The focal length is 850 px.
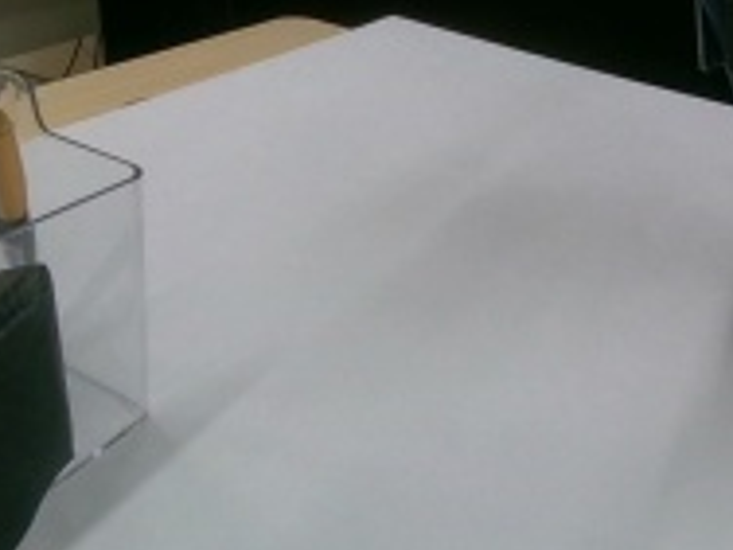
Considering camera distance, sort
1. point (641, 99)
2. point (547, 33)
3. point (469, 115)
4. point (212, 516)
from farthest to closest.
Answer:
point (547, 33)
point (641, 99)
point (469, 115)
point (212, 516)

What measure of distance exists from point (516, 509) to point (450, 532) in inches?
0.92

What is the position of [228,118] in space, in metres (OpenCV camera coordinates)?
(-0.080, -0.091, 0.491)

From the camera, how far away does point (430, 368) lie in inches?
12.15

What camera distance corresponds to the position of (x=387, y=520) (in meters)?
0.247

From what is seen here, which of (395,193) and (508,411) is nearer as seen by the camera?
(508,411)

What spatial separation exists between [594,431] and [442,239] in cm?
13.2

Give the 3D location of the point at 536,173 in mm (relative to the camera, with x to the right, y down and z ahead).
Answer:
(94, -56, 462)

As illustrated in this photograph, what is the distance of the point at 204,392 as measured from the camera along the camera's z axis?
0.287 m

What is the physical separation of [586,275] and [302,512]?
7.34 inches

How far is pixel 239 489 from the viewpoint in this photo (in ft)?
0.826

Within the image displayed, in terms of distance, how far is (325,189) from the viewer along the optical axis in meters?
0.425

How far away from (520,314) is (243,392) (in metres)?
0.121

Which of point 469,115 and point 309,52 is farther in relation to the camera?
point 309,52

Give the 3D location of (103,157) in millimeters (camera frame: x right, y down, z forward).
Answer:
(-72, -32, 233)

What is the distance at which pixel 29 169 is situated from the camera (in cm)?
24.5

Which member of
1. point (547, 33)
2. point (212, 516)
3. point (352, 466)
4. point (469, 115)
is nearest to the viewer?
point (212, 516)

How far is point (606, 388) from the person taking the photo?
30.9 cm

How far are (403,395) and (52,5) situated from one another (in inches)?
70.74

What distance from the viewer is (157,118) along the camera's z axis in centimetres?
48.1

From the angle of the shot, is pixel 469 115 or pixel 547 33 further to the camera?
pixel 547 33

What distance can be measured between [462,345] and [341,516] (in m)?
0.097

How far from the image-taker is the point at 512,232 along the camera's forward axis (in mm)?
402
